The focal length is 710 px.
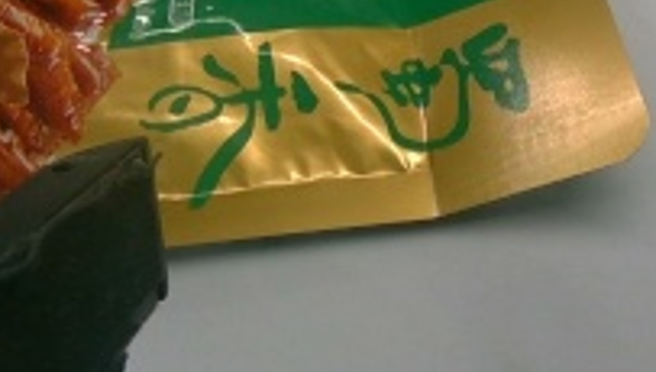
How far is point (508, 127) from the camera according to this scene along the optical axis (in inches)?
6.44

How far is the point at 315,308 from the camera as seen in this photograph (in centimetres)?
16.8

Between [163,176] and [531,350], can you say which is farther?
[163,176]

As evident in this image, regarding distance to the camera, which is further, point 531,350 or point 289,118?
point 289,118

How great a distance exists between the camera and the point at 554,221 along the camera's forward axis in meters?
0.168

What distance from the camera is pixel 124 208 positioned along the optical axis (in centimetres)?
8.3

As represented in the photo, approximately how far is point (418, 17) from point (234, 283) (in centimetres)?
8.5

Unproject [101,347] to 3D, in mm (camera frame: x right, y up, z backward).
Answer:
(-23, -17, -80)

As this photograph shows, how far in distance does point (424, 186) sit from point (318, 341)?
0.043m

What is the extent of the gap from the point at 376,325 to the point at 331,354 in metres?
0.012

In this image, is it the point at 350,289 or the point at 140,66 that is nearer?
the point at 350,289

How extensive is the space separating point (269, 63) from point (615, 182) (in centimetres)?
9.5

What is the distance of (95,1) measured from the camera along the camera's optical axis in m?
0.209

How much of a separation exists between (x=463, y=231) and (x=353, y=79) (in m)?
0.049

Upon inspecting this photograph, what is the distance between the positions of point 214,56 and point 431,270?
81 mm

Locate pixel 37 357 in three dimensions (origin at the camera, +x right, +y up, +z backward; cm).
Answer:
(-2.6, -1.5, -7.1)

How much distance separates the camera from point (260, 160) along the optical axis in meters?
0.179

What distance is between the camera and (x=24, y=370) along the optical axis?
0.069m

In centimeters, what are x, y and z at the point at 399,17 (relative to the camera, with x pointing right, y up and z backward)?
(2.0, 4.7, -19.4)

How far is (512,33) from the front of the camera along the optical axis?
174mm

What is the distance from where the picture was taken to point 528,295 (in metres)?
0.160
